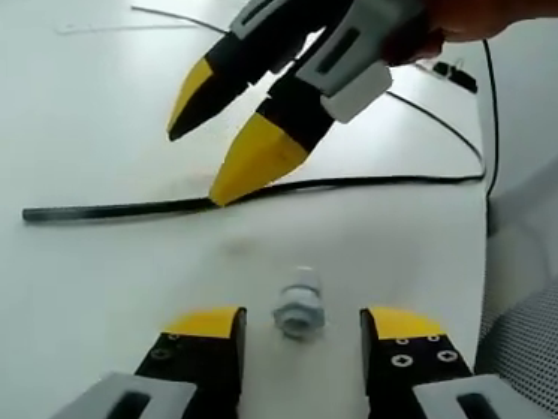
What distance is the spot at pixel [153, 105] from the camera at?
about 25.9 centimeters
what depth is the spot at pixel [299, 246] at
about 18.8 centimeters
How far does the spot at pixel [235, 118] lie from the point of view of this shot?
about 28.6 centimeters
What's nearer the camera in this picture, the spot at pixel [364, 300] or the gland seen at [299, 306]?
the gland seen at [299, 306]
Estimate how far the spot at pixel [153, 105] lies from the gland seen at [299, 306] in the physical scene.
about 22.2 centimeters
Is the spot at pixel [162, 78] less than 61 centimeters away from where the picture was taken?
yes
